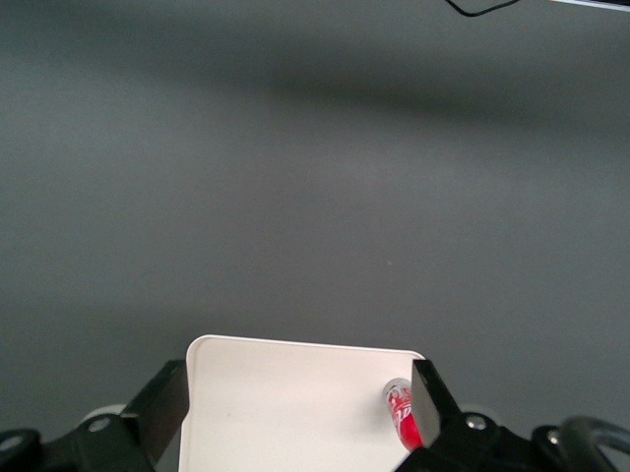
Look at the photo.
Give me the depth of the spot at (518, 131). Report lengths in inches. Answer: 23.3 in.
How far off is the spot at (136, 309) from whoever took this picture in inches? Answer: 22.8 in.
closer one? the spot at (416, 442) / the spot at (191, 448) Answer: The spot at (416, 442).
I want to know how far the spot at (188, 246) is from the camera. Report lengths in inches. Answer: 22.8 in.
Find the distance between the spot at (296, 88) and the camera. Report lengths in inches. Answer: 22.6 in.
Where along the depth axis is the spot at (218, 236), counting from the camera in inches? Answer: 22.8 in.
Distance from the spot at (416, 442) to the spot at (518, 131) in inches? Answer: 18.8 in.
